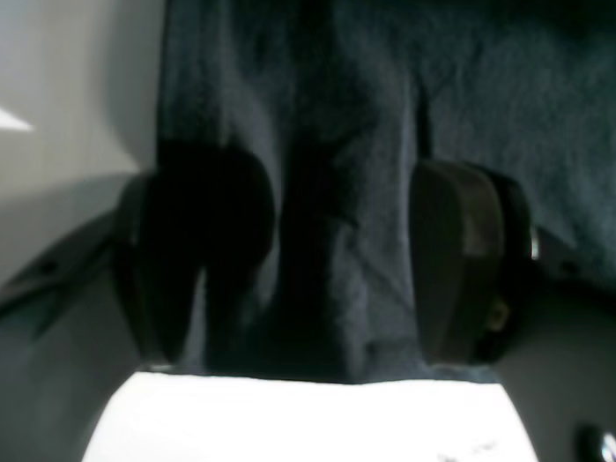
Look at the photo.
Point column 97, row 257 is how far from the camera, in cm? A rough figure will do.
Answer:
8 cm.
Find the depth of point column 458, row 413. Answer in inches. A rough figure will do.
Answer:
5 in.
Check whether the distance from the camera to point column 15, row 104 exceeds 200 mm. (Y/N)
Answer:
N.
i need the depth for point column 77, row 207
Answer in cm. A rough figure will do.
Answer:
12 cm.
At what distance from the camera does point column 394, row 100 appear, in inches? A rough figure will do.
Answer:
5 in.
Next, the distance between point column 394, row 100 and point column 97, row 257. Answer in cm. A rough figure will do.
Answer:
8 cm.
